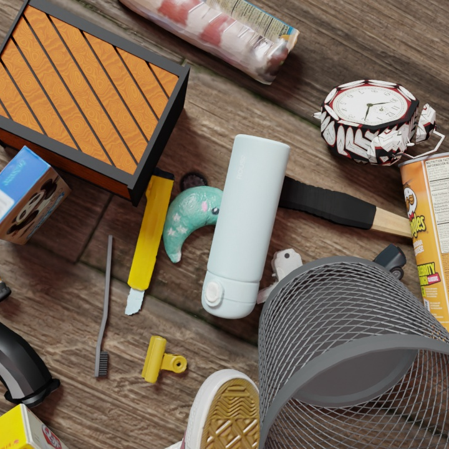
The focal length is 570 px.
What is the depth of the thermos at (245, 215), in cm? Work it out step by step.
Opposite edges: (264, 138), (224, 318)
Actual size across the line of sight ~ 21.2 cm
Size in the image = sqrt((264 - 224)**2 + (318 - 138)**2) = 184 px
Depth = focal length * actual size / size in the image = 570 * 21.2 / 184 = 65.7 cm
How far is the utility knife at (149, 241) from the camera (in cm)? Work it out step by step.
Opposite edges: (163, 170), (131, 315)
Actual size across the line of sight ~ 17.5 cm
Size in the image = sqrt((163 - 131)**2 + (315 - 170)**2) = 148 px
Depth = focal length * actual size / size in the image = 570 * 17.5 / 148 = 67.4 cm
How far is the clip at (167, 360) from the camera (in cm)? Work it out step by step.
Opposite edges: (155, 335), (155, 383)
Actual size across the line of sight ~ 5.6 cm
Size in the image = 383 - 335 = 48 px
Depth = focal length * actual size / size in the image = 570 * 5.6 / 48 = 66.5 cm
